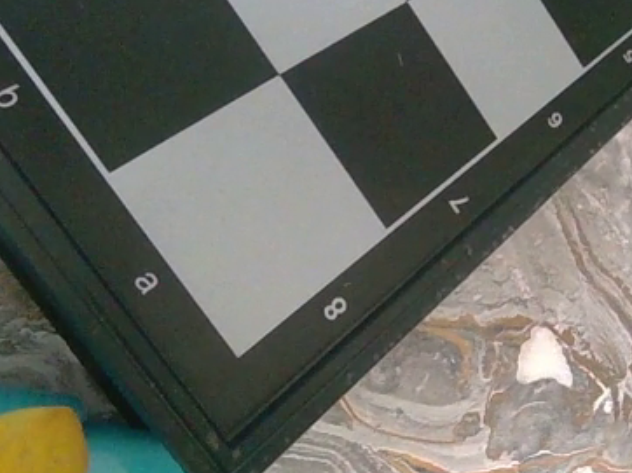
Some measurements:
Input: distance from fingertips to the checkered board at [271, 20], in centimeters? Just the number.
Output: 9.3
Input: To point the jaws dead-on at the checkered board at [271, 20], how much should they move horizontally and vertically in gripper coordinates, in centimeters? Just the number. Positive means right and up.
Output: (-3.2, 4.1)
